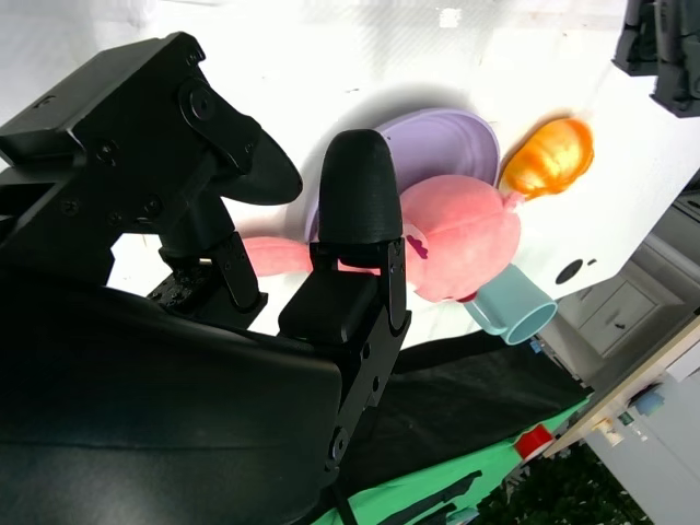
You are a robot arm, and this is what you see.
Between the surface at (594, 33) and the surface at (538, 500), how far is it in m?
About 4.92 m.
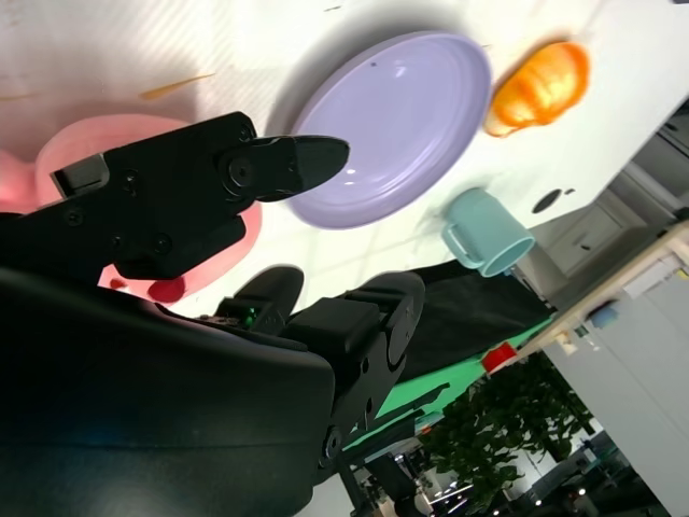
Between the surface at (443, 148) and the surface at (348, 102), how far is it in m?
About 0.13 m.
